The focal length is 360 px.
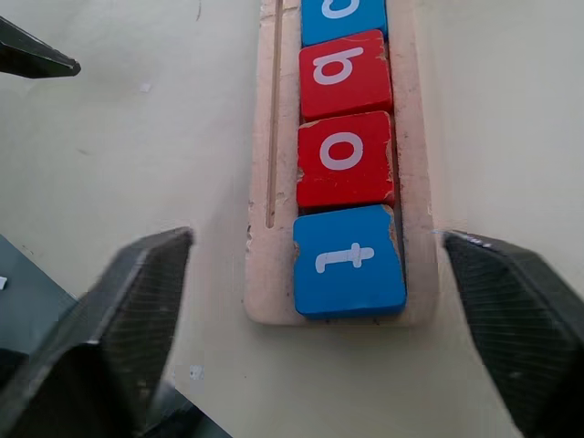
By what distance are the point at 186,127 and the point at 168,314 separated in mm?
102

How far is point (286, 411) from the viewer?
0.368 ft

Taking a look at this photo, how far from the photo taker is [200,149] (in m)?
0.152

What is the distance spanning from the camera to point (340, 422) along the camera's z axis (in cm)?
10.6

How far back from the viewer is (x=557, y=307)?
6.0 cm

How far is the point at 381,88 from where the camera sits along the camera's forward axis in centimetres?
11.4

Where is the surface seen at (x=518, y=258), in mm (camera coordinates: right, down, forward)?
(46, 8, 71)

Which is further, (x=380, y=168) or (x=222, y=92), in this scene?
(x=222, y=92)

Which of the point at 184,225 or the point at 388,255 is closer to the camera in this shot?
the point at 388,255

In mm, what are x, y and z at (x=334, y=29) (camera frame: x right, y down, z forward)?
(17, -68, 128)

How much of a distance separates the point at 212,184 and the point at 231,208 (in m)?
0.014

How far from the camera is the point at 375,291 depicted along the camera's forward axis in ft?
0.302

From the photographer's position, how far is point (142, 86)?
0.574ft

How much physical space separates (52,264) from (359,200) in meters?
0.142

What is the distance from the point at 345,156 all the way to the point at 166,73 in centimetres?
11.1

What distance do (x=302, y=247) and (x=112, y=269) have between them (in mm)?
51

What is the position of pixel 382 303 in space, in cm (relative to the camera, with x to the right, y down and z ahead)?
(2.4, 2.1, 9.1)

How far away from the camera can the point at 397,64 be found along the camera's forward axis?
119mm

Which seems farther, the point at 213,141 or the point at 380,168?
the point at 213,141

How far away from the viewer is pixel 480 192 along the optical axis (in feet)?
0.360
